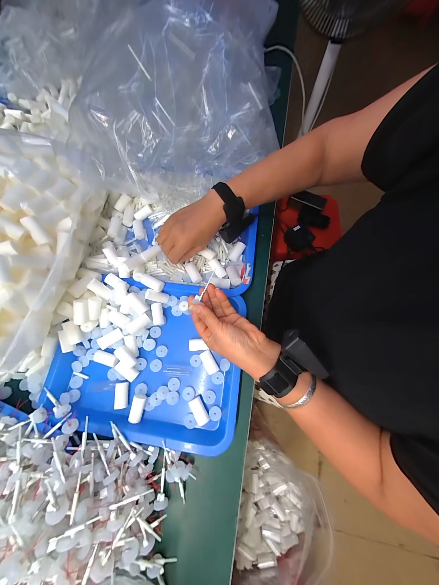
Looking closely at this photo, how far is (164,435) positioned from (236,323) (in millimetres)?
210

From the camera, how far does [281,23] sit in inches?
21.77

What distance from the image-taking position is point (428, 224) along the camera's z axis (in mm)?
197

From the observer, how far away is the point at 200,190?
0.44 metres

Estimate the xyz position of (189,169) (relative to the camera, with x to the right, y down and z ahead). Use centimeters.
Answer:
(-6.4, -26.5, 41.9)

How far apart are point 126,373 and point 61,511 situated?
0.532 feet

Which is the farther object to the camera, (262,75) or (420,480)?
(262,75)

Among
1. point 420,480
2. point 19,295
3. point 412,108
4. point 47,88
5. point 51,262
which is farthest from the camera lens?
point 47,88

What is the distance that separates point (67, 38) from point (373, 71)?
101.3 cm

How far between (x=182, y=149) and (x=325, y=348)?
428mm

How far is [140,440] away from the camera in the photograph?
303mm

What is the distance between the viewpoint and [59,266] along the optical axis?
313 mm

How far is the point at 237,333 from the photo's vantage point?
0.888 ft

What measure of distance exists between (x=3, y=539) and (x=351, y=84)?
1387mm

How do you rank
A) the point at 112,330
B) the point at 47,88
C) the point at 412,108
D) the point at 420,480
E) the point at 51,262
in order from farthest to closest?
the point at 47,88 → the point at 112,330 → the point at 51,262 → the point at 412,108 → the point at 420,480

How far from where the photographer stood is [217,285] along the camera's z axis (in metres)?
0.37

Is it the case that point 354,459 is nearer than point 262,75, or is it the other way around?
point 354,459

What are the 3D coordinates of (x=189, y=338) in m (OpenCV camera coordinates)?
(-0.058, 0.088, 0.374)

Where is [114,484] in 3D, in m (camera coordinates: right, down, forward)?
(-0.144, 0.264, 0.267)

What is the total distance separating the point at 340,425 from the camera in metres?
0.24

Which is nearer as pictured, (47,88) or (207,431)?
(207,431)

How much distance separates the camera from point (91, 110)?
1.079 ft

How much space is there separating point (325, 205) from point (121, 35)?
657 mm
